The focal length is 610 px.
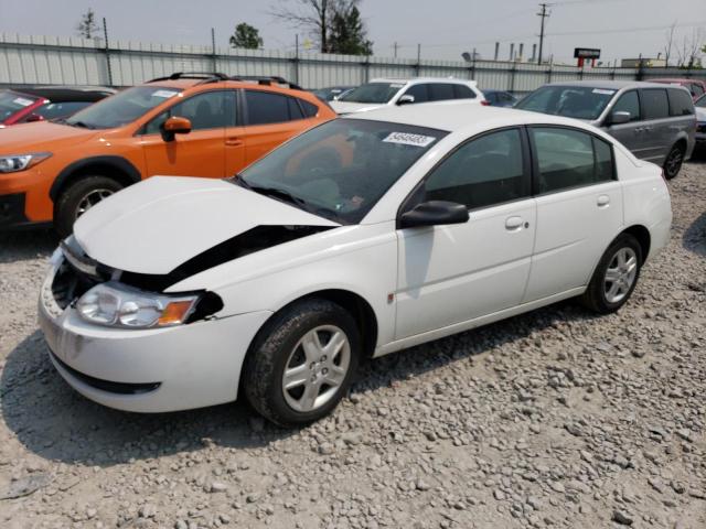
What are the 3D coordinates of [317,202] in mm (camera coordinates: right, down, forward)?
(-206, -358, 3496)

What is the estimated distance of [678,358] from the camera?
167 inches

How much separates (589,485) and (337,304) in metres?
1.52

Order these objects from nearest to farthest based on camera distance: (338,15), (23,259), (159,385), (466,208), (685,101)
(159,385) → (466,208) → (23,259) → (685,101) → (338,15)

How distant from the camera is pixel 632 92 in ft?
30.9

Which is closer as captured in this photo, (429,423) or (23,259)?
(429,423)

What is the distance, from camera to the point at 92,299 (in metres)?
2.89

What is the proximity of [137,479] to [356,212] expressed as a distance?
171 cm

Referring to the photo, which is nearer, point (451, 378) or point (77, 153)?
point (451, 378)

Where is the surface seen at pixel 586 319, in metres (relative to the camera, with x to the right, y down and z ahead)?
(1.83, 0.43, 4.77)

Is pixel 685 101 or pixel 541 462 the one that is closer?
pixel 541 462

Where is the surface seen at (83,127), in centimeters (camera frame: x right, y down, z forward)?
(-276, -141, 624)

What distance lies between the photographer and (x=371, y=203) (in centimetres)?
334

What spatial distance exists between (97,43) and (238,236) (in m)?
18.4

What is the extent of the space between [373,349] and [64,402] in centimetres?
173

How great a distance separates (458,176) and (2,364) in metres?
2.99

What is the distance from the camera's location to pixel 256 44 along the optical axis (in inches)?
2216

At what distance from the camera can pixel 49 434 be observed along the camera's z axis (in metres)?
3.10

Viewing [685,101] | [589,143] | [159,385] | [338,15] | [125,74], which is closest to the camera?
[159,385]

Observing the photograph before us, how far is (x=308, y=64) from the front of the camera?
23656mm

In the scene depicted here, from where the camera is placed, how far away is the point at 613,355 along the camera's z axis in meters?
4.25

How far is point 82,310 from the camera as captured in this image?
2.88m

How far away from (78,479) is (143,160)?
3973mm
